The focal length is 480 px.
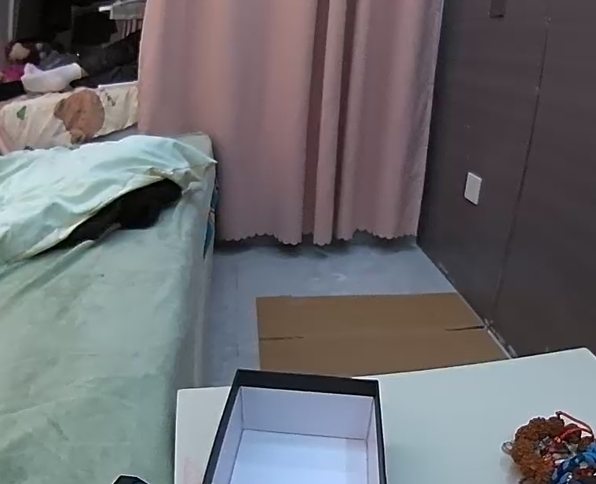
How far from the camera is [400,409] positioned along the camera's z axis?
38.7 centimetres

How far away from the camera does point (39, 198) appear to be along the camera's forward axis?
2.502 feet

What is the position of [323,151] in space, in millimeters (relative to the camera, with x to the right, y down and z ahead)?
(86, -321, 1685)

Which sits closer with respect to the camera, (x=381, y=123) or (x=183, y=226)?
(x=183, y=226)

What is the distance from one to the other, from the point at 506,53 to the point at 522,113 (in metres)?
0.217

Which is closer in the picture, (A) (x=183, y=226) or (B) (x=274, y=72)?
(A) (x=183, y=226)

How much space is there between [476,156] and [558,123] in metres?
0.425

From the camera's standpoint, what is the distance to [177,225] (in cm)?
82.8

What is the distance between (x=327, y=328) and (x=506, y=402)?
0.966 metres

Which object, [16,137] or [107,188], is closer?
[107,188]

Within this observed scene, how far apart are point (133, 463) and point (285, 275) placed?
1.350 m

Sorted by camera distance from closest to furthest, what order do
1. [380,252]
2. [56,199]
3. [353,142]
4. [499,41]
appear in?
[56,199] < [499,41] < [353,142] < [380,252]

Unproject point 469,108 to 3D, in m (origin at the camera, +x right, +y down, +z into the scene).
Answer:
(0.546, -0.459, 1.495)

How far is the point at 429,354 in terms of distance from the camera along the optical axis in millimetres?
1228

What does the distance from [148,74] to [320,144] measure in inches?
26.23

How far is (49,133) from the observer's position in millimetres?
1656

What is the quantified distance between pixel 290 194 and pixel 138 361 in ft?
4.369

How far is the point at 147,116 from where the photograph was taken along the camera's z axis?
5.409 ft

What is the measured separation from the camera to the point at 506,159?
49.96 inches

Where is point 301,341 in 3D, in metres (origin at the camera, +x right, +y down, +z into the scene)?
(0.010, 0.266, 1.284)

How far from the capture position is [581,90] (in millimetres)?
937

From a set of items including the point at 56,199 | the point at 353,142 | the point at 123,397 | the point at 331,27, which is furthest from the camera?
the point at 353,142

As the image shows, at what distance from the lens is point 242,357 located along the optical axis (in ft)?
3.979
